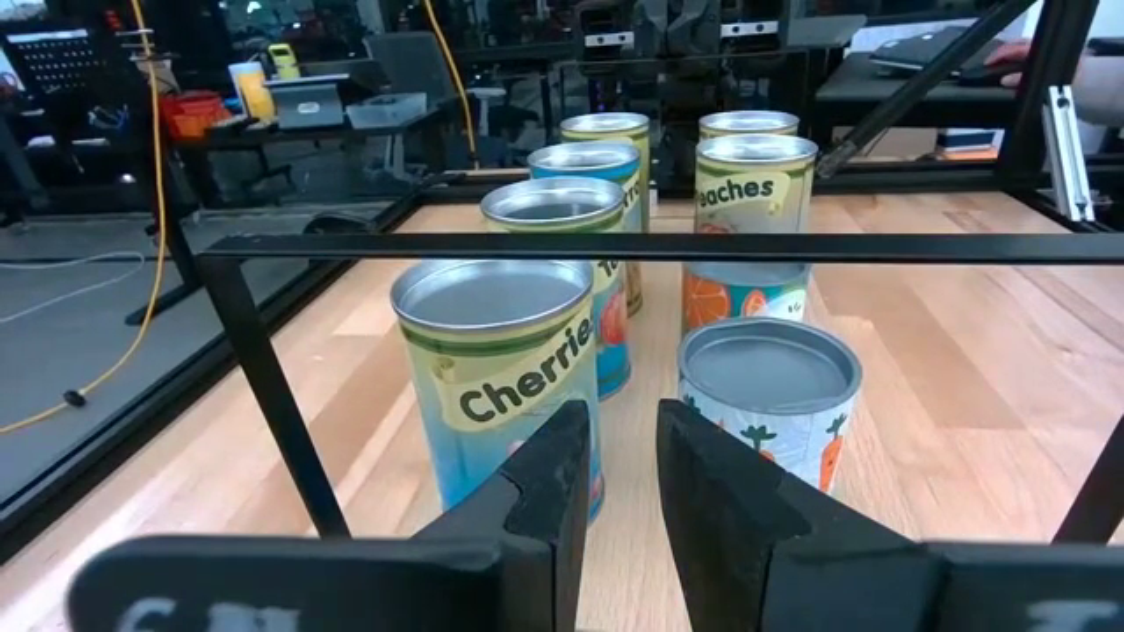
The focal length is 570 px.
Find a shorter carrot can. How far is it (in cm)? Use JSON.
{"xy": [771, 408], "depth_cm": 20.3}
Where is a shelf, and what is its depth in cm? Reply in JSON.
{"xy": [914, 248], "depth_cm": 10.1}
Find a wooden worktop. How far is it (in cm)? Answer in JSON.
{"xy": [958, 376], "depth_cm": 38.2}
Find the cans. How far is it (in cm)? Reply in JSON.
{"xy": [756, 202], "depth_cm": 31.2}
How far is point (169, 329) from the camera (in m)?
2.491
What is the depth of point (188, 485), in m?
0.336
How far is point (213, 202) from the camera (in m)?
3.980
